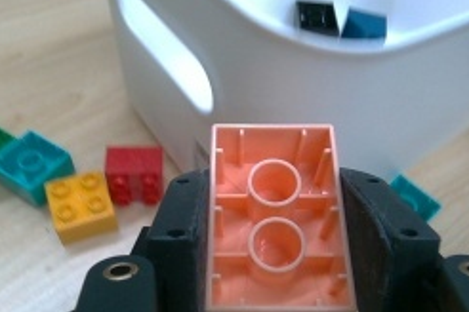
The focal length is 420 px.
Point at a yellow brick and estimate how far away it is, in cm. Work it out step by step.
Position in the image: (81, 204)
Endpoints: (71, 175), (89, 235)
Apparent size = √((89 - 71)² + (235 - 175)²) = 63 px
Actual size ≈ 3.6 cm
Distance from the camera = focal length × actual size / apparent size = 420 × 3.6 / 63 = 24.0 cm
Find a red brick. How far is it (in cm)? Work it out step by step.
Position in the image: (134, 174)
Endpoints: (107, 177), (163, 175)
Apparent size = √((163 - 107)² + (177 - 175)²) = 56 px
Actual size ≈ 3.0 cm
Distance from the camera = focal length × actual size / apparent size = 420 × 3.0 / 56 = 22.5 cm
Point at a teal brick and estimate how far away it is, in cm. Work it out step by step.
Position in the image: (31, 162)
Endpoints: (11, 189), (52, 143)
Apparent size = √((52 - 11)² + (189 - 143)²) = 62 px
Actual size ≈ 3.4 cm
Distance from the camera = focal length × actual size / apparent size = 420 × 3.4 / 62 = 23.0 cm
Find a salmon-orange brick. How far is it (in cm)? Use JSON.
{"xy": [273, 238], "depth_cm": 9.5}
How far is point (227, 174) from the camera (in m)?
0.11
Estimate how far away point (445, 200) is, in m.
0.28
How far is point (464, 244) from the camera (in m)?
0.26
